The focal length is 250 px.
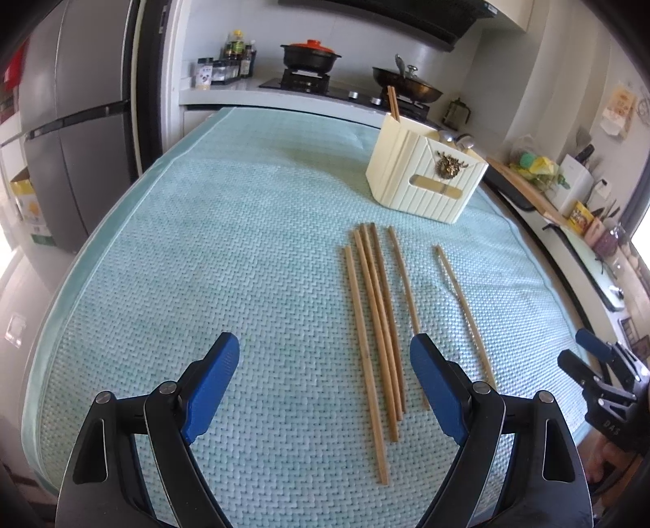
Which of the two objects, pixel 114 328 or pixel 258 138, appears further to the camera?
pixel 258 138

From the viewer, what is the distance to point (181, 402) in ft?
0.207

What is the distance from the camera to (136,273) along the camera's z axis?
195 millimetres

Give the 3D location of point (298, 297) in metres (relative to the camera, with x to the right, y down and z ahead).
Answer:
(-0.022, 0.026, 0.222)

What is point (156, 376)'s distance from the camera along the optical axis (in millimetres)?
141

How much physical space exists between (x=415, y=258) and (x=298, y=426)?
9.14 inches

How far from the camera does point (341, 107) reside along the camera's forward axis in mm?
658

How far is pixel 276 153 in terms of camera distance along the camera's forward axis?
1.375 ft

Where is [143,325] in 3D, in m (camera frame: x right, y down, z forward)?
(-0.147, 0.046, 0.164)

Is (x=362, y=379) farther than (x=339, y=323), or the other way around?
(x=339, y=323)

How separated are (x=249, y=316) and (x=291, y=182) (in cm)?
23.2

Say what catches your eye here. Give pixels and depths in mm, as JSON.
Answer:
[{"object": "stove", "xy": [309, 83], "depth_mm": 776}, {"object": "cream utensil holder", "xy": [423, 183], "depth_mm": 332}, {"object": "teal mat", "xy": [203, 244], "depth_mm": 239}, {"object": "loose chopsticks", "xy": [376, 321], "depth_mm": 216}]

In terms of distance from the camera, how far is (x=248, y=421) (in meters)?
0.141

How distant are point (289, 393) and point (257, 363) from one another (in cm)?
3.2

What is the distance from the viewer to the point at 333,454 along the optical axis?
5.34 inches

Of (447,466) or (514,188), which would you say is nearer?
(447,466)

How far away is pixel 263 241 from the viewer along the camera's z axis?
26.2 cm

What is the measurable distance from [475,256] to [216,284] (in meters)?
0.355
